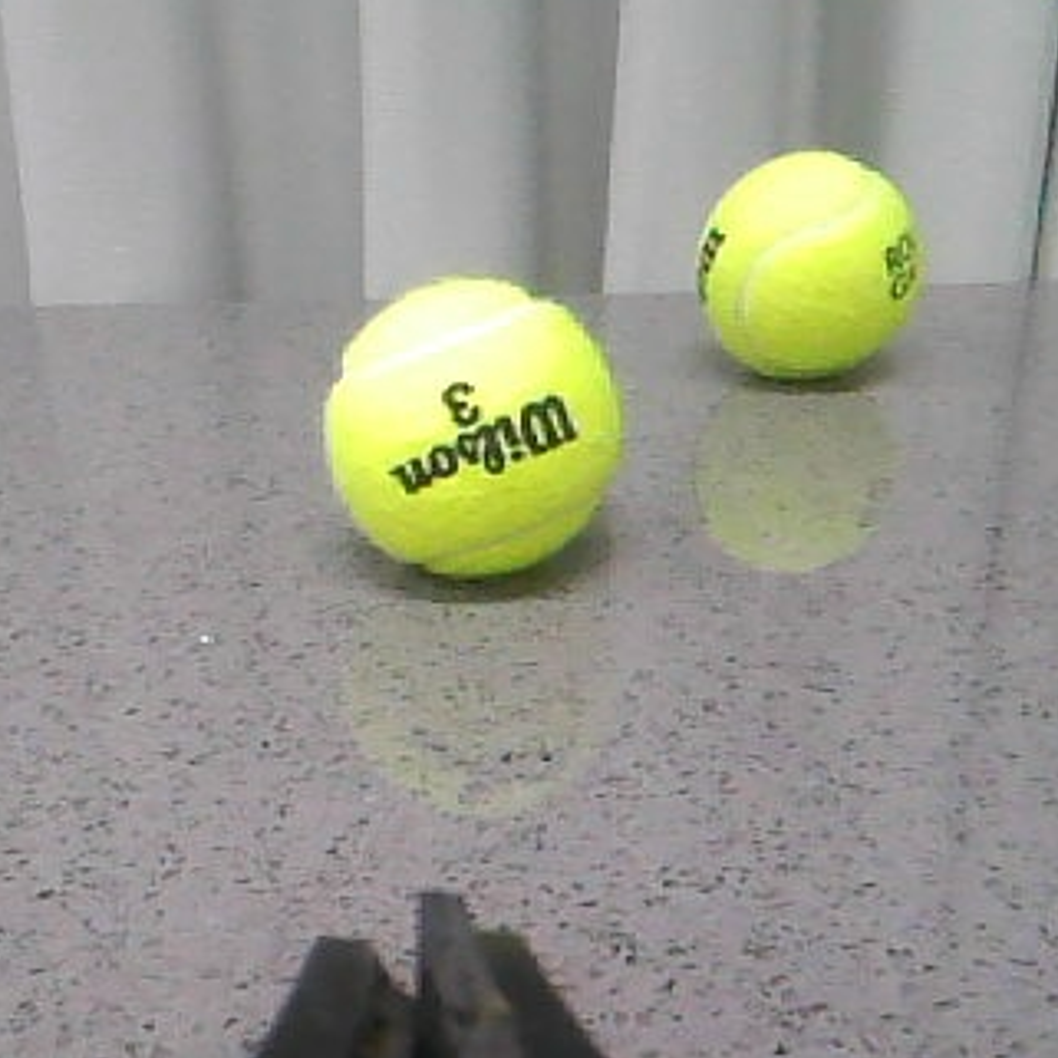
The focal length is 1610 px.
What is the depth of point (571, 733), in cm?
32.2
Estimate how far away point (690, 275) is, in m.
0.65
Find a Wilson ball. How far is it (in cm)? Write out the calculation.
Pixel: (476, 426)
Edges: (427, 567), (520, 289)
Apparent size = √((520 − 427)² + (567 − 289)²) = 293 px
Real size ≈ 6.7 cm
Depth = focal length × real size ÷ apparent size = 1610 × 6.7 ÷ 293 = 36.8 cm
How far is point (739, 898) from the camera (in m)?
0.27
